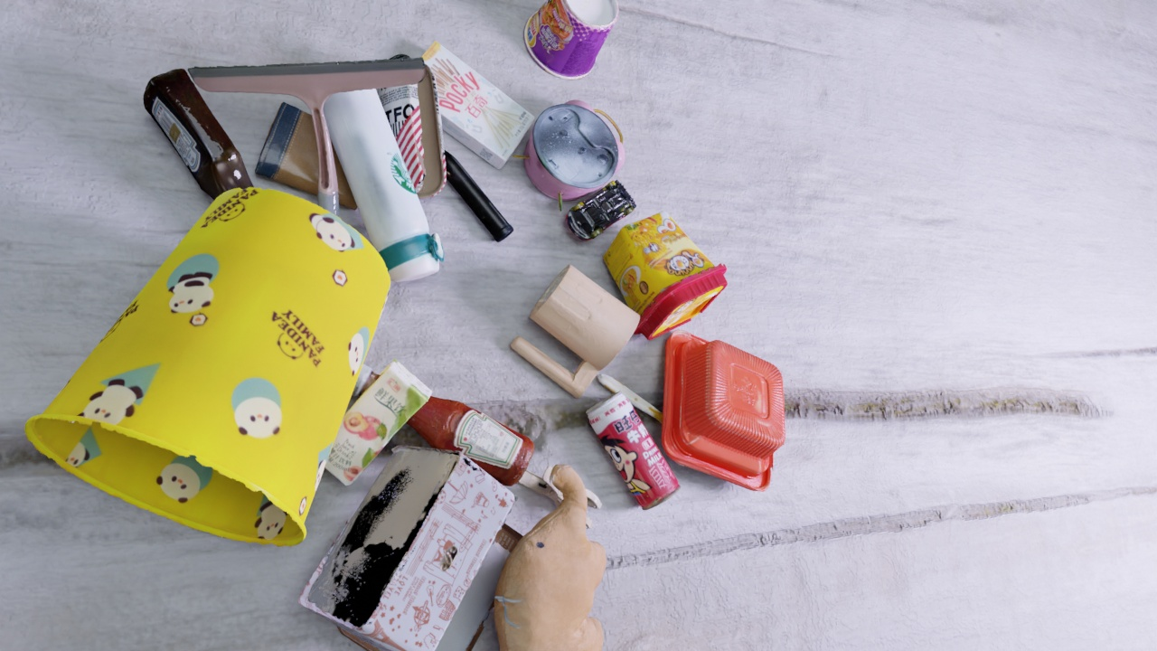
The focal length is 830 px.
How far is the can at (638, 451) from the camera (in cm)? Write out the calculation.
Edges: (601, 401), (662, 502)
True size ≈ 13.7 cm
Size in the image = √((662 − 601)² + (502 − 401)²) = 118 px
Depth = focal length × true size / size in the image = 830 × 13.7 / 118 = 96.4 cm
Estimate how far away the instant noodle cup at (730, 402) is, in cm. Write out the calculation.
Edges: (724, 342), (725, 480)
True size ≈ 17.1 cm
Size in the image = √((725 − 724)² + (480 − 342)²) = 138 px
Depth = focal length × true size / size in the image = 830 × 17.1 / 138 = 102.8 cm
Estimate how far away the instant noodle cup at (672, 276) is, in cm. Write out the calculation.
Edges: (637, 221), (687, 321)
True size ≈ 14.1 cm
Size in the image = √((687 − 637)² + (321 − 221)²) = 112 px
Depth = focal length × true size / size in the image = 830 × 14.1 / 112 = 104.5 cm
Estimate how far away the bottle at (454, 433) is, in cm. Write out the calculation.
Edges: (358, 379), (528, 466)
True size ≈ 20.2 cm
Size in the image = √((528 − 358)² + (466 − 379)²) = 191 px
Depth = focal length × true size / size in the image = 830 × 20.2 / 191 = 87.8 cm
